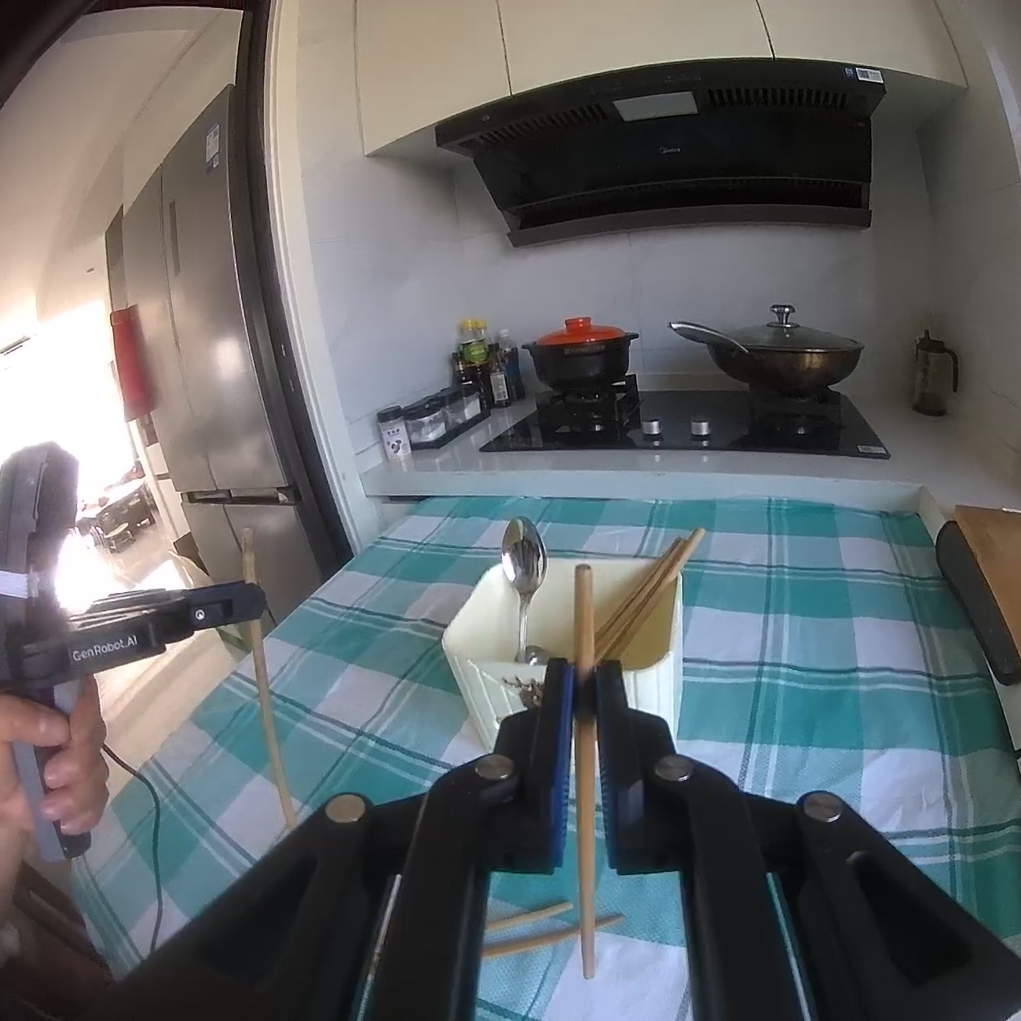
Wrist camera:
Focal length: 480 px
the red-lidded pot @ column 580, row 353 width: 8.1 inches
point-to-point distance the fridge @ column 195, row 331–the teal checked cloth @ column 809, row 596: 55.1 inches
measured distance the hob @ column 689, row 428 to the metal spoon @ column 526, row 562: 22.9 inches
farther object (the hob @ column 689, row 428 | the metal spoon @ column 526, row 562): the hob
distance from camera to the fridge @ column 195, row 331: 32.7 inches
